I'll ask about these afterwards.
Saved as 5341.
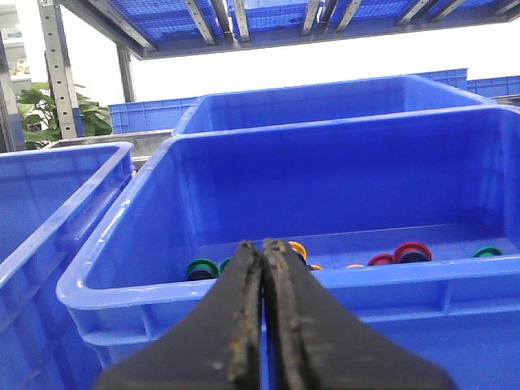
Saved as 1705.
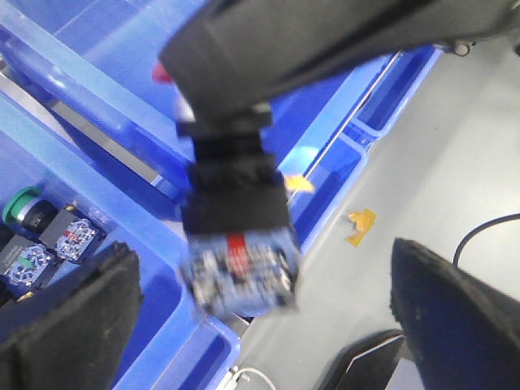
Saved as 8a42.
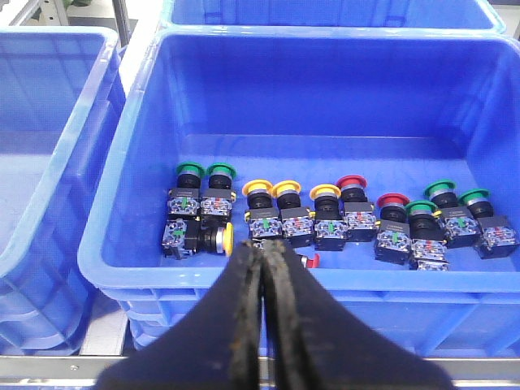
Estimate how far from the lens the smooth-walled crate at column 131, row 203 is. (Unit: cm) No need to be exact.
34 cm
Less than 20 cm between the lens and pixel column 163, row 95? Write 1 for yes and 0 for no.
0
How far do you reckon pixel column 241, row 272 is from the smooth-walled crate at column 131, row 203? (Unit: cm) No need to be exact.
27 cm
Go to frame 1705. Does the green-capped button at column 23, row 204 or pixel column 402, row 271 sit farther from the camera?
the green-capped button at column 23, row 204
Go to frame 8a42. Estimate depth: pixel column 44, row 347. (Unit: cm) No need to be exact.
36 cm
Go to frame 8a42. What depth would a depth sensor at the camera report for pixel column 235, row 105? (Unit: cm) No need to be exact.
54 cm
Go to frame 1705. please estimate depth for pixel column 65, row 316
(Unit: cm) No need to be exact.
7 cm
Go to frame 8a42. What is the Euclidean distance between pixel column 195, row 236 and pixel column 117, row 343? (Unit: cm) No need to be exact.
13 cm
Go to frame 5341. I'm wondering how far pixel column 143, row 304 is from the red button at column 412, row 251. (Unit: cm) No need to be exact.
29 cm
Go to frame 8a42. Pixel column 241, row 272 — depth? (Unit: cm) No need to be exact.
10 cm
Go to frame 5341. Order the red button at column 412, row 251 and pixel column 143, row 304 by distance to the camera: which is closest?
pixel column 143, row 304
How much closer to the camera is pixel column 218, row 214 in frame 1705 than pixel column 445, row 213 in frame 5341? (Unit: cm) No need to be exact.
40 cm
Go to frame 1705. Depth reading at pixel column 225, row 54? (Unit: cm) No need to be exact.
9 cm
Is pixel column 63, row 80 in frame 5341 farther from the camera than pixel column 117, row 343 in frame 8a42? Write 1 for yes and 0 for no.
1
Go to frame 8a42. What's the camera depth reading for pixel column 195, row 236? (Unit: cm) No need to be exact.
44 cm
